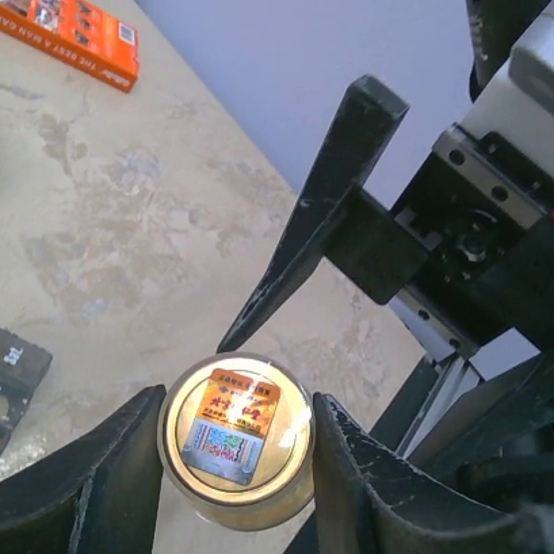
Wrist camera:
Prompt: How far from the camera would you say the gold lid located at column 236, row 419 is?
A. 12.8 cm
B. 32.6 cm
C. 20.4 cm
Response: A

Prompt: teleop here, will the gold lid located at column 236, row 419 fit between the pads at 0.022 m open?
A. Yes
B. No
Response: B

